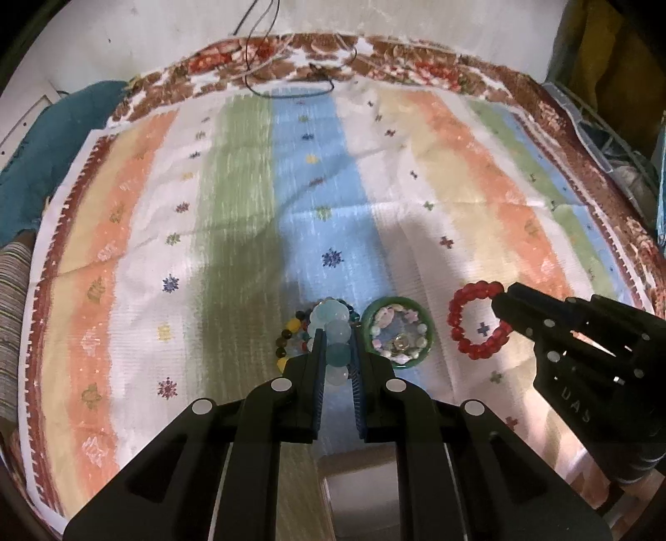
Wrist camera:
### Check which of the brown floral rug at [325, 54] and the striped cloth at [233, 208] is farther from the camera. Use a full sentence.
In terms of distance to the camera, between the brown floral rug at [325, 54] and the striped cloth at [233, 208] the larger belongs to the brown floral rug.

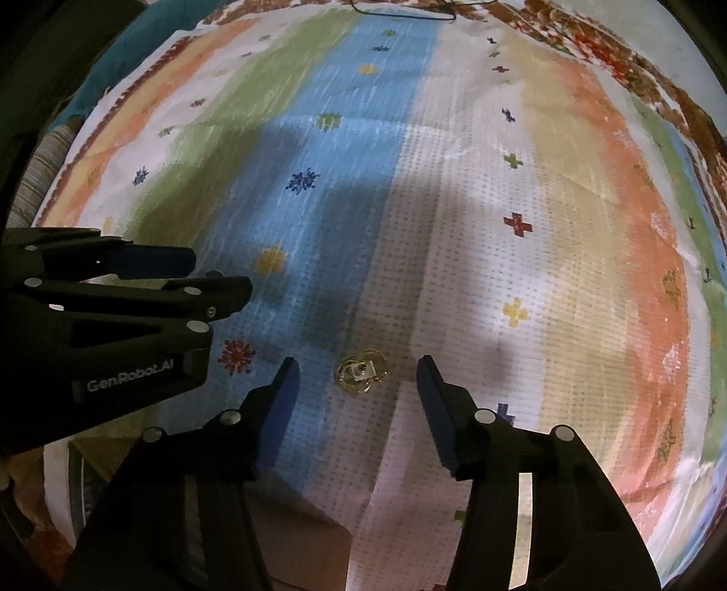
### Check which of the point at [416, 269] and the point at [530, 457] is farther from the camera. Use a full sentence.
In terms of distance to the camera, between the point at [416, 269] and the point at [530, 457] the larger belongs to the point at [416, 269].

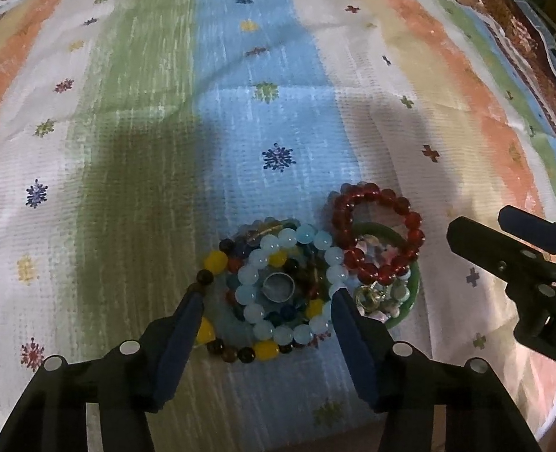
### Check which of the point at [345, 114] and the point at [146, 160] is farther from the camera. Use a full sentence.
In terms of distance to the camera, between the point at [345, 114] and the point at [146, 160] the larger belongs to the point at [345, 114].

